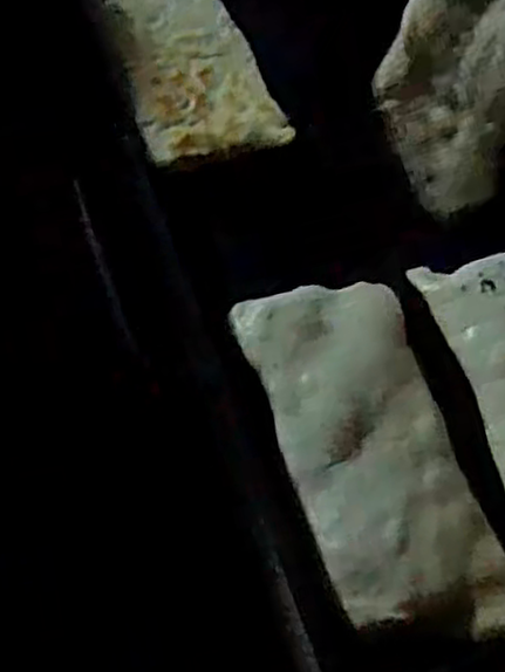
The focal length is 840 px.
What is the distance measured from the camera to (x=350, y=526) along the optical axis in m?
0.393

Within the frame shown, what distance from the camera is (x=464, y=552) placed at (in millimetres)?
399

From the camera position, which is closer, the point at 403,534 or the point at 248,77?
the point at 403,534

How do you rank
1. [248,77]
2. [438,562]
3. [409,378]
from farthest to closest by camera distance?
1. [248,77]
2. [409,378]
3. [438,562]

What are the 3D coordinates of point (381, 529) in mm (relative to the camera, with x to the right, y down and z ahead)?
(61, 92, 393)

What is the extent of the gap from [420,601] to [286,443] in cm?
9.8

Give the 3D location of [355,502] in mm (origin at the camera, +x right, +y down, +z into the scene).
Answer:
(49, 80, 398)

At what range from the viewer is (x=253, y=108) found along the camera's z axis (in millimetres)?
515

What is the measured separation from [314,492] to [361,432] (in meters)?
0.039

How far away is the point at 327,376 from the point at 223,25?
0.865 feet

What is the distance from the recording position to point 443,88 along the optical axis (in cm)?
43.5

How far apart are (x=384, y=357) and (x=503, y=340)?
0.064 metres

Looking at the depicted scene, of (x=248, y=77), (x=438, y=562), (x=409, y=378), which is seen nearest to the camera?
(x=438, y=562)

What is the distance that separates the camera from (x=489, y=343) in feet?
1.473

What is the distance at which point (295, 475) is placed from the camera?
410mm

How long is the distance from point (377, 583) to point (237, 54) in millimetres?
345

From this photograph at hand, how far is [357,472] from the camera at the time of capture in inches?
15.98

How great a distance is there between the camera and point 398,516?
397 mm

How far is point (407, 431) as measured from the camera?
0.419 m

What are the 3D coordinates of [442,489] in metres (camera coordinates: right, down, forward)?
(0.093, 0.076, 0.409)

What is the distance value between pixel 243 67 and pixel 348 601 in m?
0.335

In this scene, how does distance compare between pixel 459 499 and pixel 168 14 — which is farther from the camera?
pixel 168 14

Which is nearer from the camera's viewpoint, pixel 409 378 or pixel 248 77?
pixel 409 378
